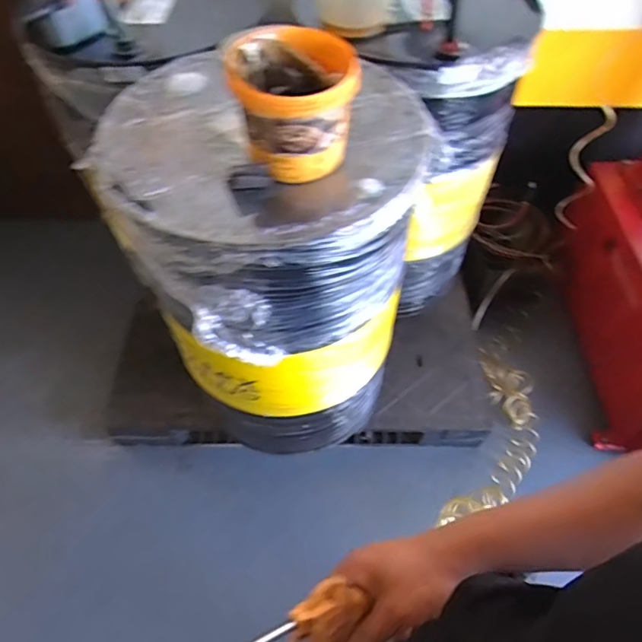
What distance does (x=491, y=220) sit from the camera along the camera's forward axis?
171.5cm

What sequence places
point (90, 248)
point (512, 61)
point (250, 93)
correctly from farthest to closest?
1. point (90, 248)
2. point (512, 61)
3. point (250, 93)

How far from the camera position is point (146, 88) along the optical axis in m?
0.926

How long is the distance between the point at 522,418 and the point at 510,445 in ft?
0.302

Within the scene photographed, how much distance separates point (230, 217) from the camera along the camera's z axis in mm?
735

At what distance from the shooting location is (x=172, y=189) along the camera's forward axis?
744 mm

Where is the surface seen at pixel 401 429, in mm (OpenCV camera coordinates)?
(236, 319, 1416)

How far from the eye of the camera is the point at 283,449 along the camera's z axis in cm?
132.2

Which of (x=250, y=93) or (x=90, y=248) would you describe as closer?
(x=250, y=93)

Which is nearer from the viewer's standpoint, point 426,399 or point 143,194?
point 143,194

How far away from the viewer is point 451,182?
48.44 inches

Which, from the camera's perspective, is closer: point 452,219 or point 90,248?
point 452,219

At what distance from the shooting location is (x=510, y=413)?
5.021 ft

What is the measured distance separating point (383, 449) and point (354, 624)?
1.113 meters

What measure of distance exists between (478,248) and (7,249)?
6.635ft

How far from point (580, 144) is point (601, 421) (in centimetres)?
83.8

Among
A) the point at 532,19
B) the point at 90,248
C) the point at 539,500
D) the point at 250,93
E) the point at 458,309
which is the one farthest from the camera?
the point at 90,248

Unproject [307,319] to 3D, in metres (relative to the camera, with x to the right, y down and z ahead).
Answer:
(-0.024, -0.002, 0.851)

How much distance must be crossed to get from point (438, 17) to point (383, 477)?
122.4 centimetres

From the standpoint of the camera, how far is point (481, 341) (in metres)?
1.653

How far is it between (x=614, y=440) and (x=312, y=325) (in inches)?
44.45

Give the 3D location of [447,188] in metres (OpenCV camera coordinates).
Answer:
(0.329, -0.345, 1.249)

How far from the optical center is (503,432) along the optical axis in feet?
4.963
